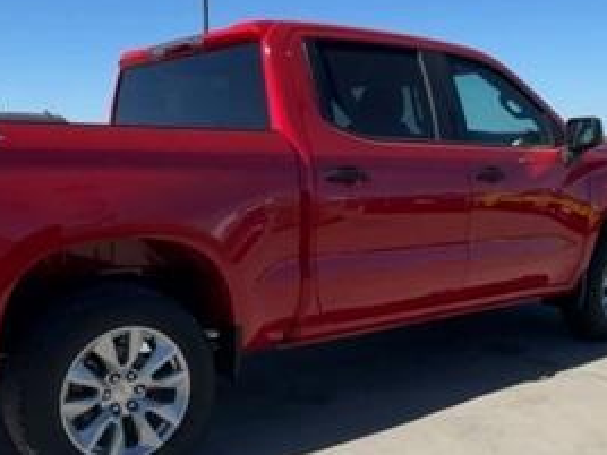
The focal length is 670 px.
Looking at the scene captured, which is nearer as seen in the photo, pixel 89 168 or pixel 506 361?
pixel 89 168

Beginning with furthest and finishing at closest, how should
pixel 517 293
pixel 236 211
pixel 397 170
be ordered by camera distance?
pixel 517 293, pixel 397 170, pixel 236 211

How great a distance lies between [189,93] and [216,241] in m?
1.23

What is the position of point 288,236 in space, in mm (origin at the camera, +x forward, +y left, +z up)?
(3134, 81, -43)

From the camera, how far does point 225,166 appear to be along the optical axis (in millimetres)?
2892

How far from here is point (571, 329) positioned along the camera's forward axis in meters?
5.21

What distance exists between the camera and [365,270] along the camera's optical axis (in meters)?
3.48

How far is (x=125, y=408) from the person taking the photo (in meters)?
2.68

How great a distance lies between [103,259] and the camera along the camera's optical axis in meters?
2.69

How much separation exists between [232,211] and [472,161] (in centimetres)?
170

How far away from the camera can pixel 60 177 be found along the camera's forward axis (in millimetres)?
2392

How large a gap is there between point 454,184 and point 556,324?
8.11ft

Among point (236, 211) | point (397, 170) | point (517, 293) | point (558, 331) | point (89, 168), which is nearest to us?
point (89, 168)

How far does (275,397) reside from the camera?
392 cm

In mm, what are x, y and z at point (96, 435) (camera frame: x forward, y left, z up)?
(2608, 850, -854)

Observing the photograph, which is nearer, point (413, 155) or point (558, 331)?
point (413, 155)

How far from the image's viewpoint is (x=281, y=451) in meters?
3.19

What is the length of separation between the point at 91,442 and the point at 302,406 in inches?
57.7

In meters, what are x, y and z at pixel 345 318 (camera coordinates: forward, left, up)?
(3.48, -0.20, -0.46)

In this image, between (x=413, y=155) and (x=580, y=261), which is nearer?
(x=413, y=155)

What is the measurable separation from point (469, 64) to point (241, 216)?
2.06 m

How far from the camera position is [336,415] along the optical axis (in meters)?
3.66

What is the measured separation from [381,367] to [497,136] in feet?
5.35
